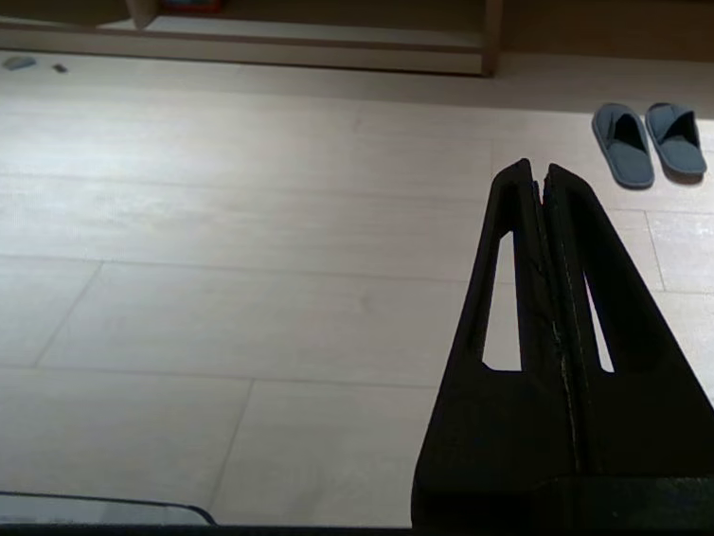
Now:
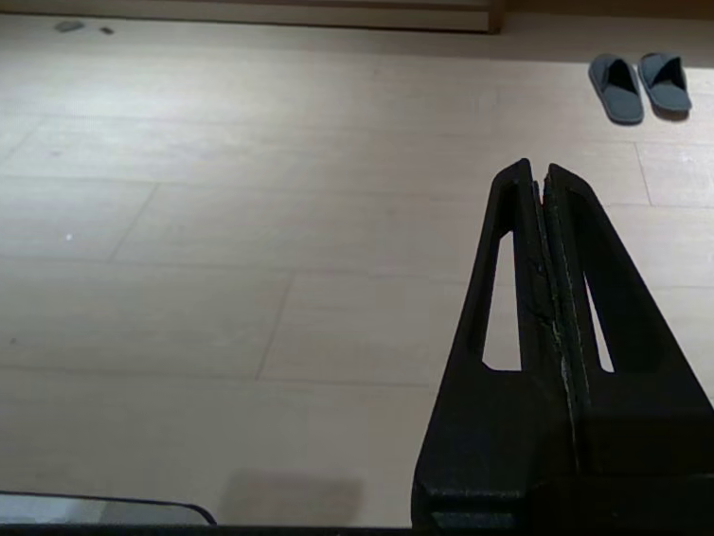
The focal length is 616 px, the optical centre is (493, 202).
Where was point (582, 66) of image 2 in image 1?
[585, 117]
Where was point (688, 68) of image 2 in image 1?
[701, 121]
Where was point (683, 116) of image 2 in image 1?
[697, 179]
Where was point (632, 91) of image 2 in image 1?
[640, 148]
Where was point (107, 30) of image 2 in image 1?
[61, 68]
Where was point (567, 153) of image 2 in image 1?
hidden
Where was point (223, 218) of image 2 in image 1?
[175, 307]
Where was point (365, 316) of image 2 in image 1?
[335, 441]
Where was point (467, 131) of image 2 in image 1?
[457, 196]
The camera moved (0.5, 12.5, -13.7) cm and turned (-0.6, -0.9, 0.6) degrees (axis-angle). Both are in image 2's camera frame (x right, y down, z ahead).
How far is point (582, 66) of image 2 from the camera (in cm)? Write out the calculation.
In image 1: (585, 117)
Lens distortion: small
Corrected for the turn = (585, 117) rotated by (0.6, 0.9, -0.6) degrees = (594, 109)
Parallax in y = 109 - 66 = 43 px
Pixels from centre = 109 - 202 = -93 px
Depth = (focal length * move down - pixels from centre * move ahead) / parallax = (616 * 12.5 - (-93) * (-13.7)) / 43 = (7700 - 1274.1) / 43 = 6425.9 / 43 = 149.4 cm
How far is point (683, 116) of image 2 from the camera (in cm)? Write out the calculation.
In image 1: (697, 179)
Lens distortion: small
Corrected for the turn = (697, 179) rotated by (0.6, 0.9, -0.6) degrees = (708, 170)
Parallax in y = 170 - 116 = 54 px
Pixels from centre = 170 - 202 = -32 px
Depth = (focal length * move down - pixels from centre * move ahead) / parallax = (616 * 12.5 - (-32) * (-13.7)) / 54 = (7700 - 438.4) / 54 = 7261.6 / 54 = 134.5 cm
